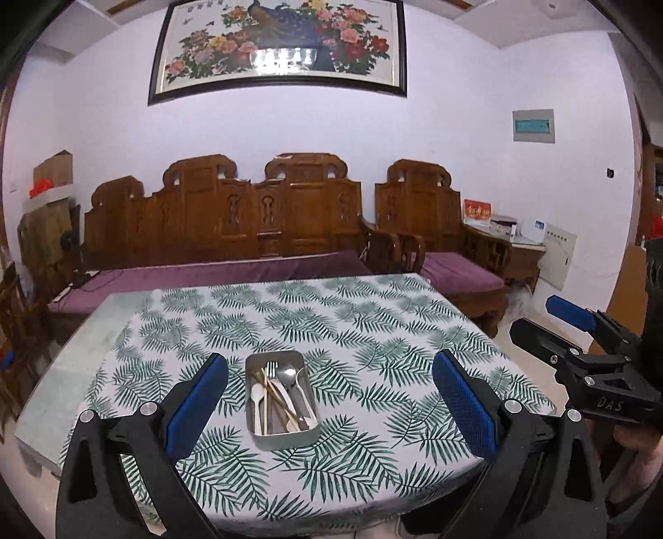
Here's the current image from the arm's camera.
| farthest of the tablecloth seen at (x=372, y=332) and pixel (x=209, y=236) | pixel (x=209, y=236) |
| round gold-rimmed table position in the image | Not in frame |
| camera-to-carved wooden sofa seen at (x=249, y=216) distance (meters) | 1.50 |
